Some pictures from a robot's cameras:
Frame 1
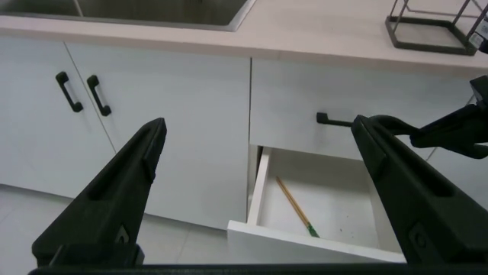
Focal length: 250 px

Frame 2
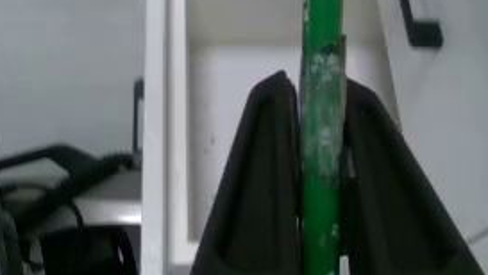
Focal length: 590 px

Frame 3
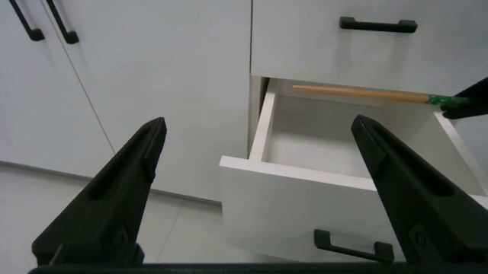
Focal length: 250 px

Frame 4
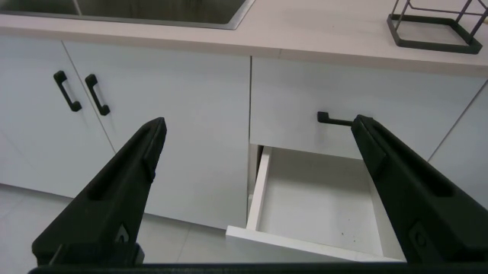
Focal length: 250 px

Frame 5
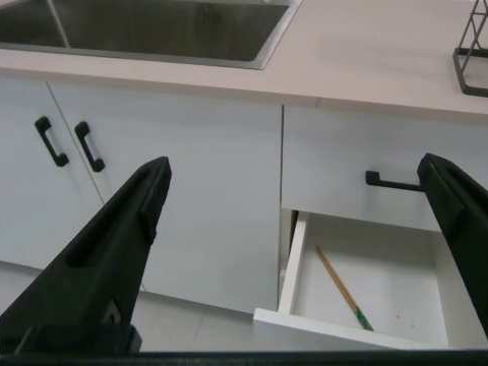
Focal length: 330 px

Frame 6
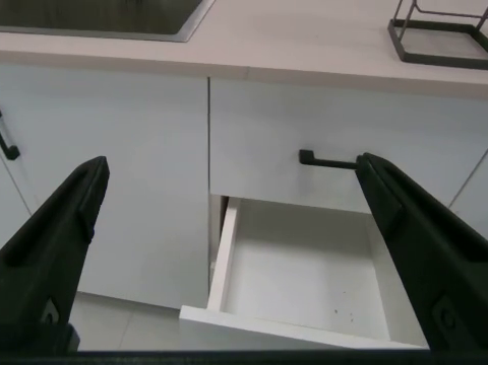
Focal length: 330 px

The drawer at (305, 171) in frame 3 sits 295 mm from the camera.
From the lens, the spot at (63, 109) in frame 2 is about 1143 mm away.
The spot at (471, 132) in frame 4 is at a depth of 449 mm.
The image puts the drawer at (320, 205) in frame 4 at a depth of 653 mm.
